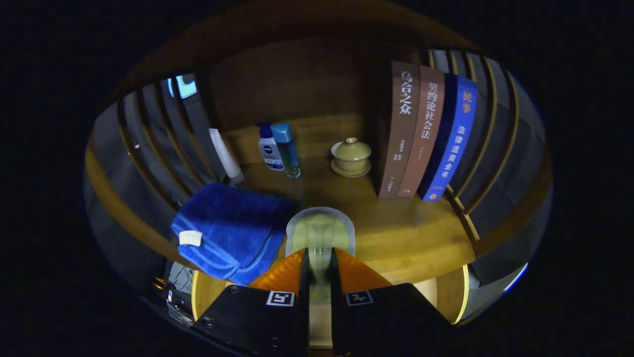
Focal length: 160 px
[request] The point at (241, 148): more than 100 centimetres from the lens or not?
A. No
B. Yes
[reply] A
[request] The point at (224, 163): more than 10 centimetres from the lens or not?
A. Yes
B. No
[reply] A
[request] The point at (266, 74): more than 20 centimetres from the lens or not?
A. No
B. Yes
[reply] B
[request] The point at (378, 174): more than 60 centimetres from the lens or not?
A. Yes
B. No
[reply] B
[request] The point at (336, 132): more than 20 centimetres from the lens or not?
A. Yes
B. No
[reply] A
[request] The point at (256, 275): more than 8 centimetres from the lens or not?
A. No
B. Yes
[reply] B
